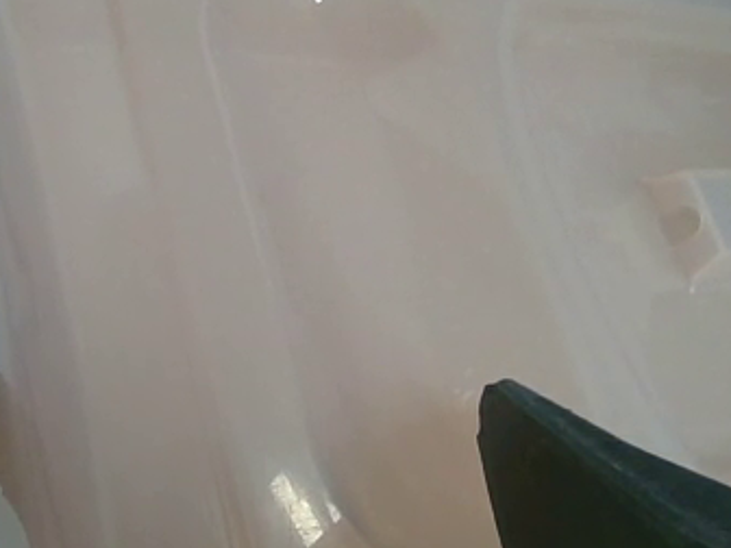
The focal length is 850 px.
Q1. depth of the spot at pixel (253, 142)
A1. About 174 millimeters.

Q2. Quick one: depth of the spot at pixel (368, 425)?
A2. The depth is 166 millimeters.

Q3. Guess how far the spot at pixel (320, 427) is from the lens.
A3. Roughly 157 millimeters from the viewpoint.

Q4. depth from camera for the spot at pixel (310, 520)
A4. Somewhere near 146 millimeters.

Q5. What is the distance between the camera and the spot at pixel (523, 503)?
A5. Somewhere near 131 millimeters.

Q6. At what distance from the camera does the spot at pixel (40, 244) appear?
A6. Somewhere near 135 millimeters.

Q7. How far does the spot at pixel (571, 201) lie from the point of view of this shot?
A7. Roughly 224 millimeters.

